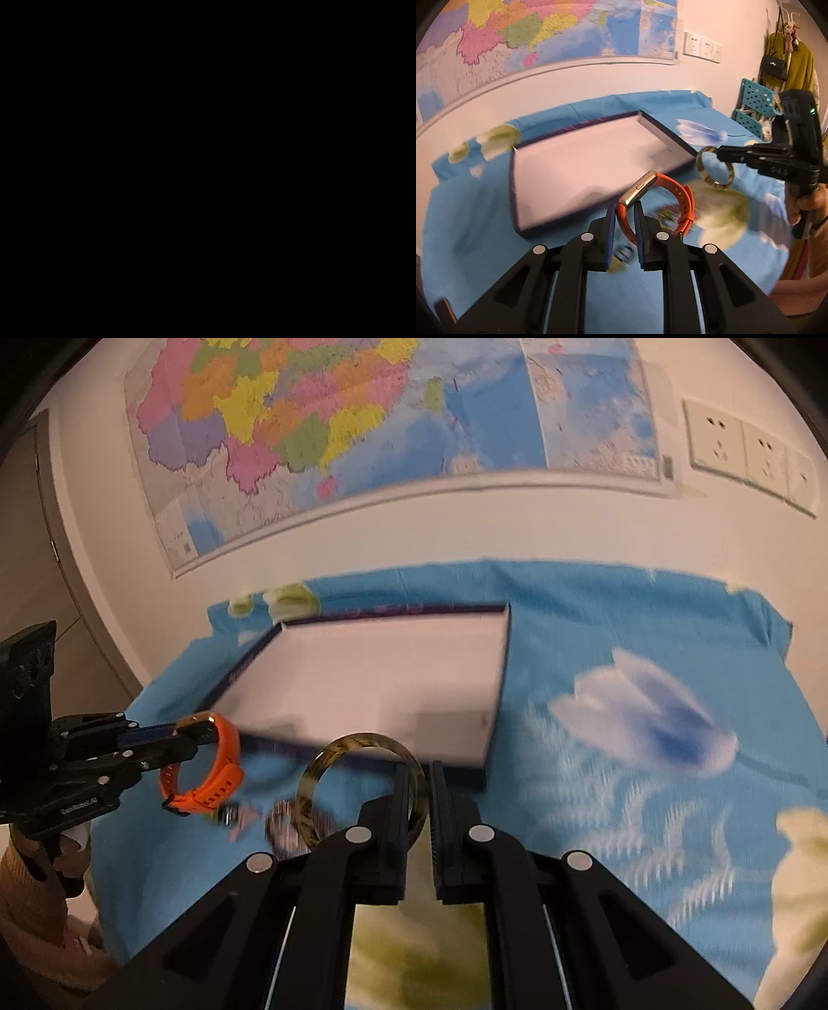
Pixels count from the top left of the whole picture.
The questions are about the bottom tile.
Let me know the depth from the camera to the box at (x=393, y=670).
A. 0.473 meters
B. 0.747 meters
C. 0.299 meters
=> C.
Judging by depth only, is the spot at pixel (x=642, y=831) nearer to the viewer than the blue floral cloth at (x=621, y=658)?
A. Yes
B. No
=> A.
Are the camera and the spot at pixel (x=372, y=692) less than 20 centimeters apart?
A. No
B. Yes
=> A.
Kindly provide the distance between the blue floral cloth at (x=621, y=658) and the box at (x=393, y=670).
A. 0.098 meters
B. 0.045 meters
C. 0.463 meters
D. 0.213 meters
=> D.
